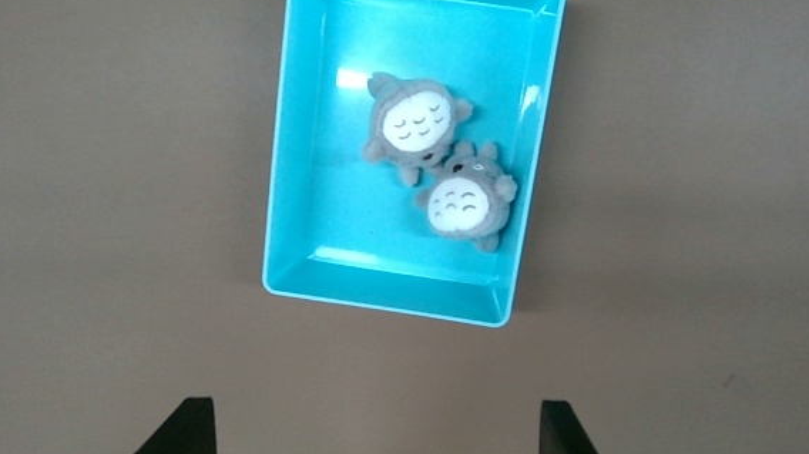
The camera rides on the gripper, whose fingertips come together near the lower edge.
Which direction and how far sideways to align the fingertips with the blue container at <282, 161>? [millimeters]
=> 117mm left, more or less.
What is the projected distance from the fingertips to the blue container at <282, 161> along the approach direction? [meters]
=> 0.385m.
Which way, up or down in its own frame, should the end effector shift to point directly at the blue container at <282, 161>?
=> It's up.
